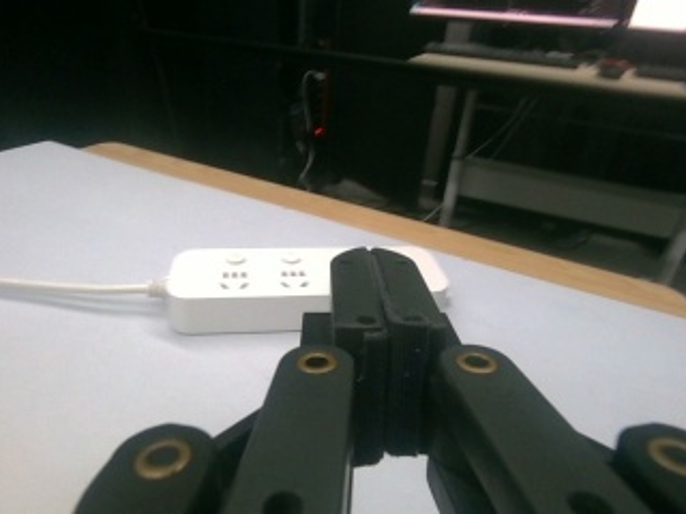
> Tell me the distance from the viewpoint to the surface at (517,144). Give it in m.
It's 2.083 m away.
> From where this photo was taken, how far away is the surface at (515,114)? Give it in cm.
Somewhere near 201.0 cm.
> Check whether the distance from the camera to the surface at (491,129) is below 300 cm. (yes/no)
Yes
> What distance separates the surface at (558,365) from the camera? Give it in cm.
33.6 cm from the camera.
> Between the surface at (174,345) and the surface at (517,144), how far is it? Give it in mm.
They're about 2055 mm apart.
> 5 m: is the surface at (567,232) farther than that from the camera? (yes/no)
No
